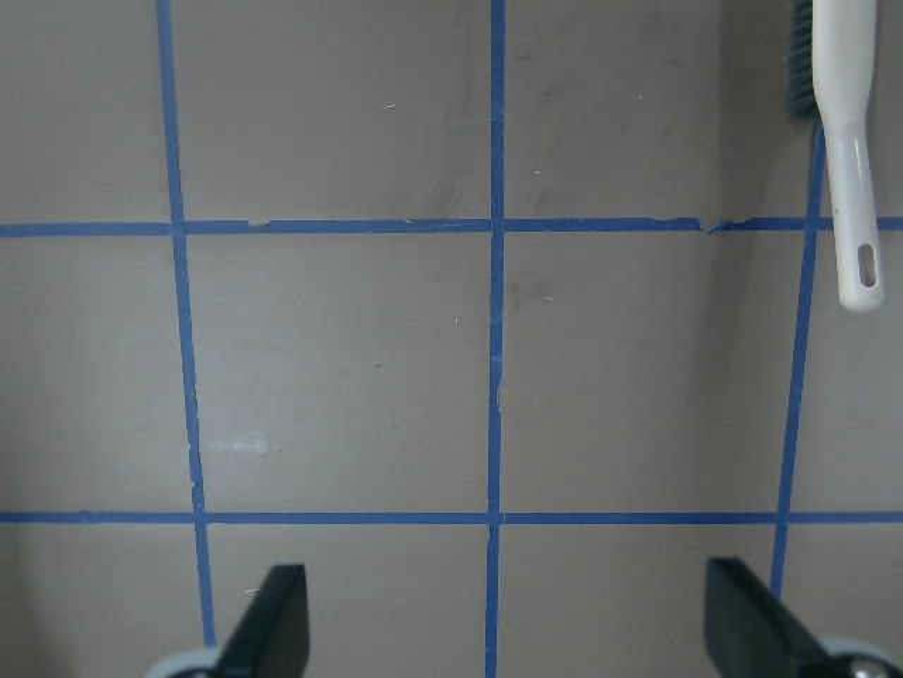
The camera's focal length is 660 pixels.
Q1. What two moves in the plane at right angles to the fingers would put the TCP in line with the white brush handle located at 841,21? [centimetres] Number only. Count right and up as positive.
A1. [+23.3, +23.4]

